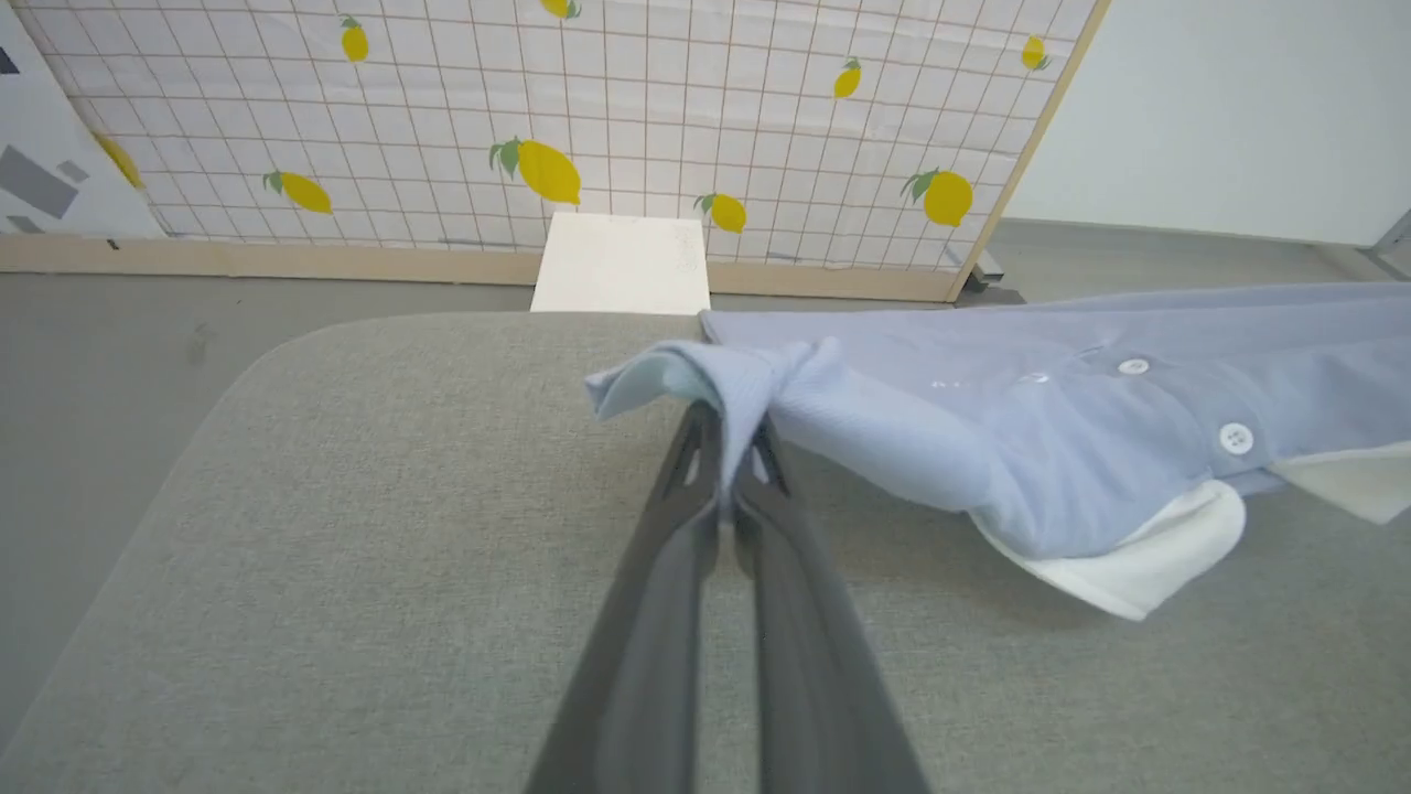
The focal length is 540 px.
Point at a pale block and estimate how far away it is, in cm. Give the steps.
Position in the image: (624, 266)
Opposite edges: (542, 261), (706, 265)
Apparent size = sqrt((706 - 542)**2 + (265 - 261)**2) = 164 px
Actual size ~ 21.3 cm
Distance = focal length * actual size / apparent size = 540 * 21.3 / 164 = 70.1 cm
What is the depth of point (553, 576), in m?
0.216
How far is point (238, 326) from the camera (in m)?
0.764
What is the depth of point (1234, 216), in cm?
106.3
